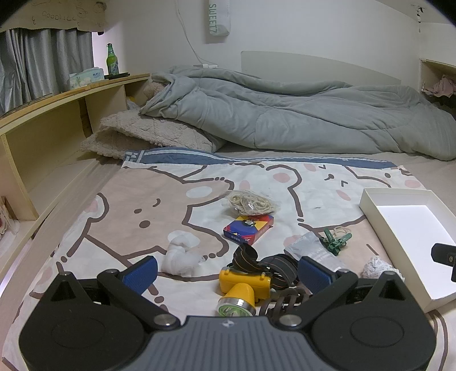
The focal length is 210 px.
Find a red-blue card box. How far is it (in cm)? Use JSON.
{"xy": [248, 226], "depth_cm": 40.0}
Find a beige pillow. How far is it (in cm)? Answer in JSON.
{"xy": [136, 133], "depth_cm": 61.3}
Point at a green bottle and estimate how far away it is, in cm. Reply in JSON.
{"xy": [112, 59], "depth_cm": 87.1}
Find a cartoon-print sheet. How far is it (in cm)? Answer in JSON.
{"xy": [136, 199], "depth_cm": 48.2}
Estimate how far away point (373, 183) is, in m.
0.524
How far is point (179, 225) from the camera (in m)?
0.427
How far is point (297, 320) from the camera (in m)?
0.059
